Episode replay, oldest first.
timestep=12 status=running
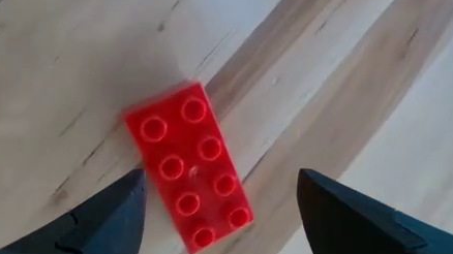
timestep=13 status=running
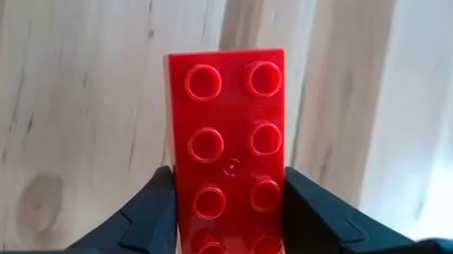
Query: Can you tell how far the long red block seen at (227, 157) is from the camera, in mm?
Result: It's 89 mm away.
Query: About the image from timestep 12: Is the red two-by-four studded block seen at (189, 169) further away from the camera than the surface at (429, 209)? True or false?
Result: false
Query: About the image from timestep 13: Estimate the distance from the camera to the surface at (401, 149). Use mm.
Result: It's about 189 mm away.
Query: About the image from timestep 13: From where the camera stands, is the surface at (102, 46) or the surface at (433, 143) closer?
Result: Going with the surface at (102, 46).
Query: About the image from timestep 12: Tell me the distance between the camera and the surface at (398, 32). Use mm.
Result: About 182 mm from the camera.
